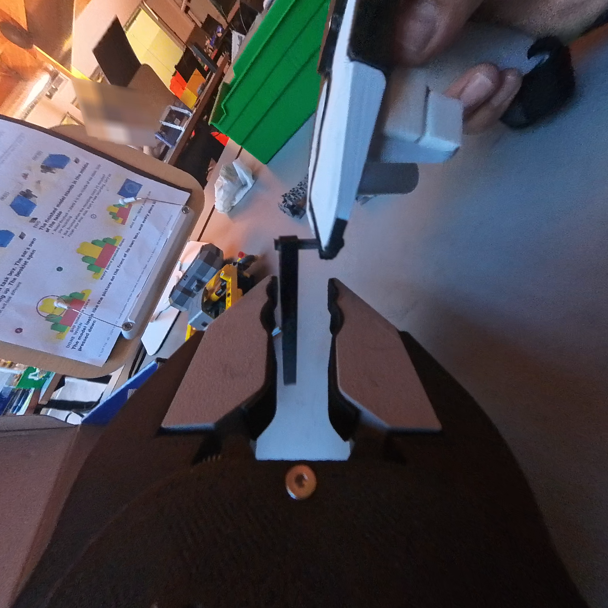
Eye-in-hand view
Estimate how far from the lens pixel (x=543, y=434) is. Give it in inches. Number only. 3.9
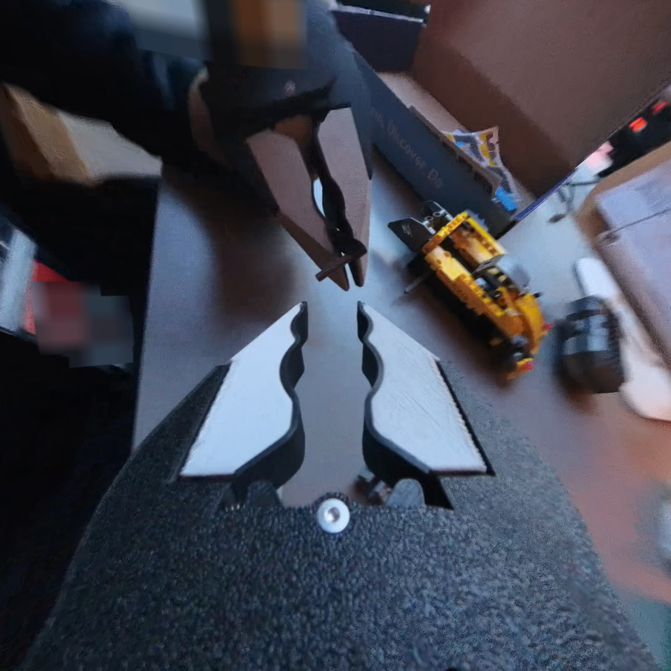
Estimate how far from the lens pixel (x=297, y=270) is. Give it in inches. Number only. 9.4
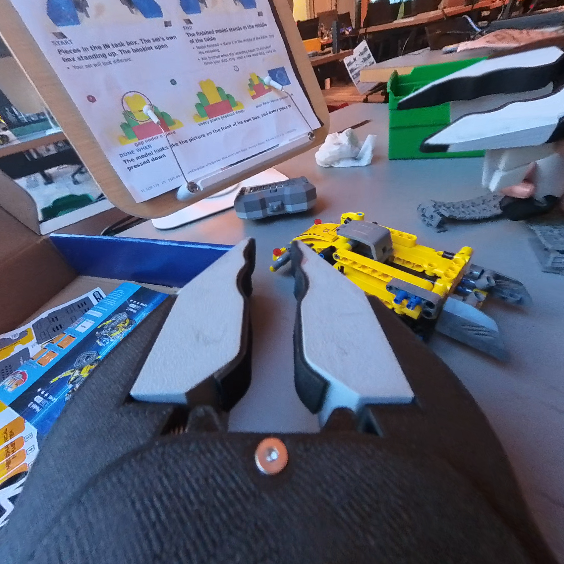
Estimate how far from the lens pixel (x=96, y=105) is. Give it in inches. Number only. 9.7
